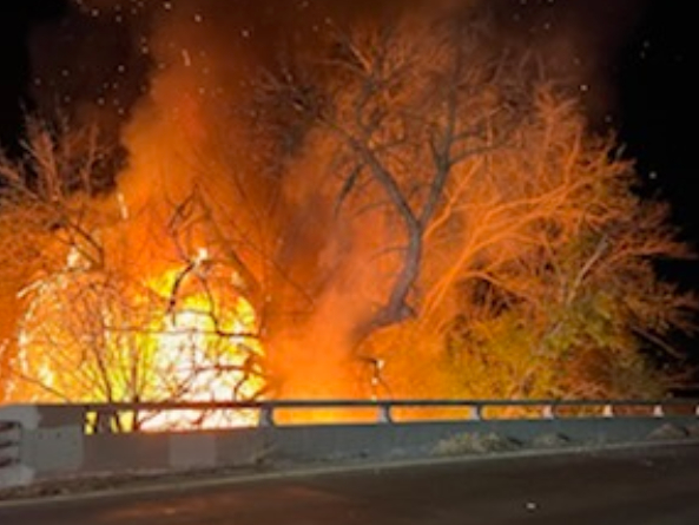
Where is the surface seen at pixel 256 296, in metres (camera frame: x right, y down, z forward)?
(-2.19, 0.80, 22.49)

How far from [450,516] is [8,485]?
17.0 feet

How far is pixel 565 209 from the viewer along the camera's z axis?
80.0 feet

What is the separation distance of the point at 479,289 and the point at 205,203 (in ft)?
32.2

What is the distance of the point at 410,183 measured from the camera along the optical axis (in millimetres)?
23902

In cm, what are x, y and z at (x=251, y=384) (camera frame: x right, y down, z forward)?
(-217, 269, 2132)

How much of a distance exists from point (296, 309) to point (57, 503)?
13.9m

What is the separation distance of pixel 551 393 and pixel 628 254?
15.9ft

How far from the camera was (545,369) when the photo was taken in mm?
28439

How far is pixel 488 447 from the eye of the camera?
18009mm

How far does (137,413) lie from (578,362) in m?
20.0

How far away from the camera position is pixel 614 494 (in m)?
11.9

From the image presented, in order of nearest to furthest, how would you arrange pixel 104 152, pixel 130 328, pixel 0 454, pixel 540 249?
pixel 0 454 → pixel 130 328 → pixel 104 152 → pixel 540 249

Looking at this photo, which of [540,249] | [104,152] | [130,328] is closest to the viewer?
[130,328]

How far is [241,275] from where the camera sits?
21885 mm

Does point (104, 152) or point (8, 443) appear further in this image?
point (104, 152)

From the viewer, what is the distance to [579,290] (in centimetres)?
2755

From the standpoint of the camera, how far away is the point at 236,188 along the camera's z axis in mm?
23249

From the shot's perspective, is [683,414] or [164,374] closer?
[164,374]

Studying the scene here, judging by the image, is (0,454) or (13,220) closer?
(0,454)

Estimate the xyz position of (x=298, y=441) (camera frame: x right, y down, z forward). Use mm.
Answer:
(-795, 2803, 15050)

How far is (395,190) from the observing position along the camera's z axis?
2232 centimetres

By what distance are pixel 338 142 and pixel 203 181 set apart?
3.37 metres
